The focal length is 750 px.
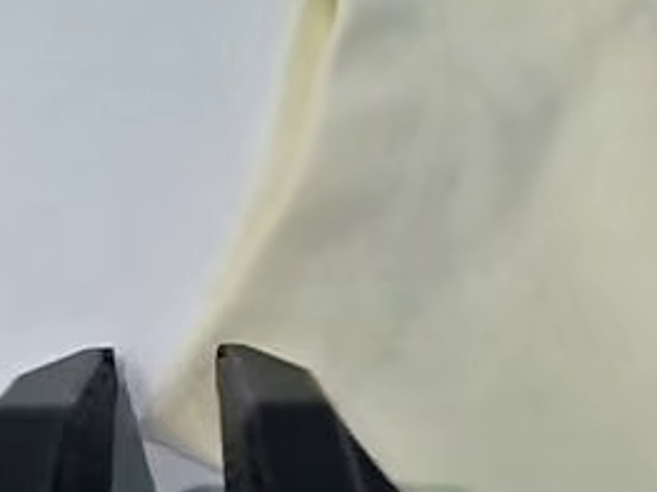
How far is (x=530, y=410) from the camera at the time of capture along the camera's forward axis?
0.375 ft

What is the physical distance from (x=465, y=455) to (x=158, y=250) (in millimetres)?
54

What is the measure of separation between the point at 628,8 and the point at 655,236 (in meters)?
0.05

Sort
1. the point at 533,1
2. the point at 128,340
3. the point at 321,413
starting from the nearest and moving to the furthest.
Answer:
the point at 321,413 → the point at 128,340 → the point at 533,1

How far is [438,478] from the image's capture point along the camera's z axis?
0.344 feet

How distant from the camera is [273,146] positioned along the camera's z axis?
0.423 ft

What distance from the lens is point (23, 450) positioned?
66 millimetres

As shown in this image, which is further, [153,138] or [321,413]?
[153,138]

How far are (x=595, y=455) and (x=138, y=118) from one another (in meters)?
0.09

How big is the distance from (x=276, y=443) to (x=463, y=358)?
0.05 m

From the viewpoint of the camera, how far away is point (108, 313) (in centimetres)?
10.6

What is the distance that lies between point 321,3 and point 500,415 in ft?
0.26

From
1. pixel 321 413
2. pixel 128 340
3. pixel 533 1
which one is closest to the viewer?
pixel 321 413

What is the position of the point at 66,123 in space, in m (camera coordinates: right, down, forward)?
(-0.041, -0.019, 0.117)

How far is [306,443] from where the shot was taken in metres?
0.07

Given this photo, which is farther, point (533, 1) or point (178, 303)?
point (533, 1)

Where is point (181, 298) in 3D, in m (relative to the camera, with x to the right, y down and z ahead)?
(-0.022, 0.008, 0.111)

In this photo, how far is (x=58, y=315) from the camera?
0.341ft

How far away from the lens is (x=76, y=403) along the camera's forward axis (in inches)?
2.93

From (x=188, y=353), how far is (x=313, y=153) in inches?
1.43

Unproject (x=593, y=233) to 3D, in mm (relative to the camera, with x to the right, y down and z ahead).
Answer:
(43, -1, 133)

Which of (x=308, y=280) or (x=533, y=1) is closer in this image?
(x=308, y=280)

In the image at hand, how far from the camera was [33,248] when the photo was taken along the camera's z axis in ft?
0.35
